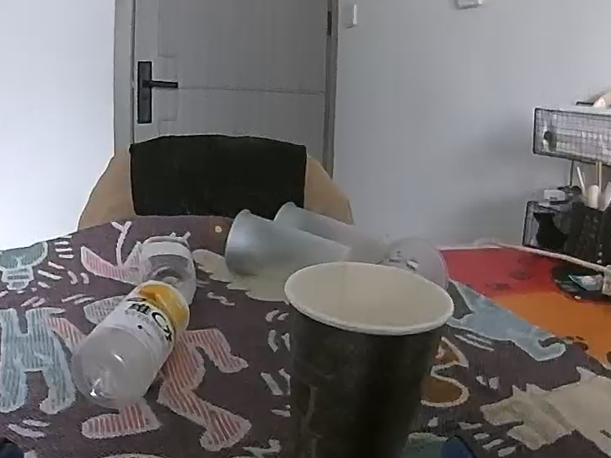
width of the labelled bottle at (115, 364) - 5.6 centimeters
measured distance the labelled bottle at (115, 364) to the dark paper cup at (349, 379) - 19.2 centimeters
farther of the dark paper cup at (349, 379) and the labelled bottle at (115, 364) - the labelled bottle
